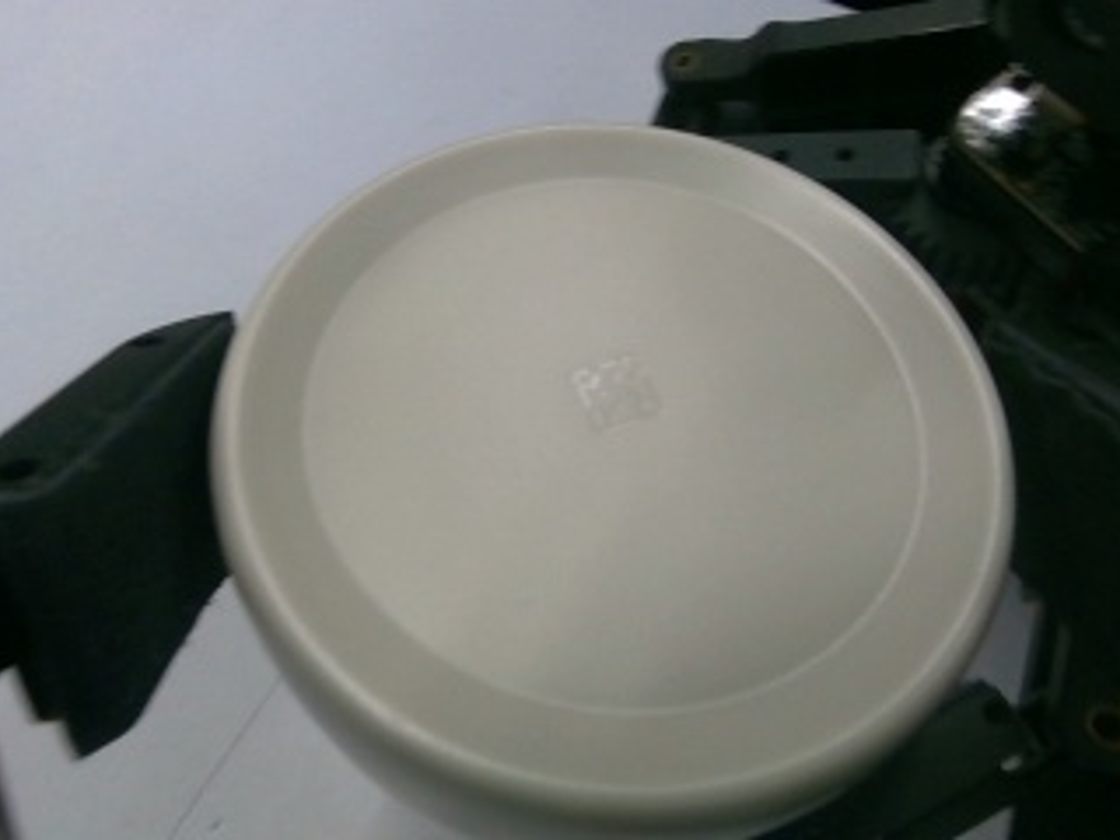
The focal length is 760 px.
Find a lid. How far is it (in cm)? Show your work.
Pixel: (614, 449)
Edge pixels: (218, 472), (1009, 472)
Size in pixels = 1009 - 218 = 791 px
Real size ≈ 7.7 cm
Depth = focal length × real size / size in pixels = 760 × 7.7 / 791 = 7.4 cm
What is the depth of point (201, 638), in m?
0.22
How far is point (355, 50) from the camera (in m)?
0.35
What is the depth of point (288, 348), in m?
0.08
